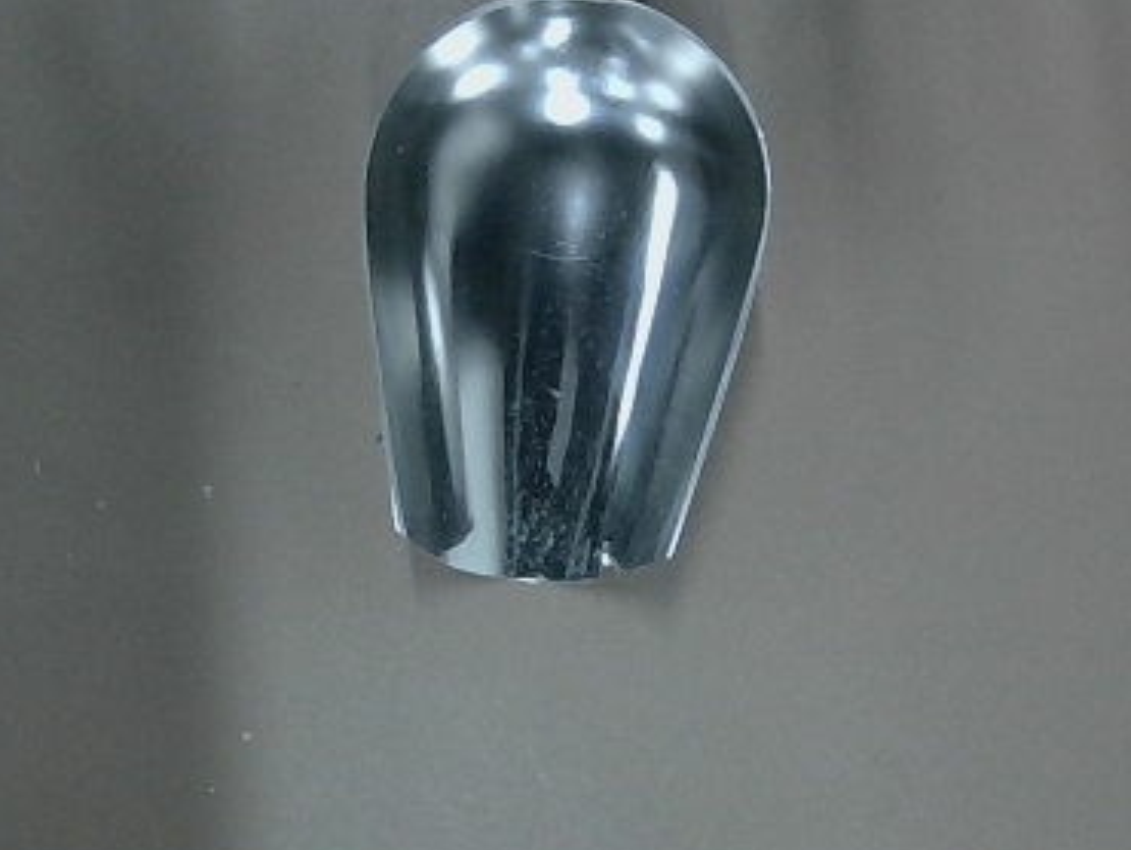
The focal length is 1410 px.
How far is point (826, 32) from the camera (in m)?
0.38
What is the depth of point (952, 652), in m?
0.38
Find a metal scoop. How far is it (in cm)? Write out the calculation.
Position in the image: (567, 166)
Endpoints: (392, 102), (747, 102)
Size in pixels = 747 − 392 = 355 px
True size ≈ 8.3 cm
Distance = focal length × true size / size in pixels = 1410 × 8.3 / 355 = 33.0 cm
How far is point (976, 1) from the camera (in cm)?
38.3
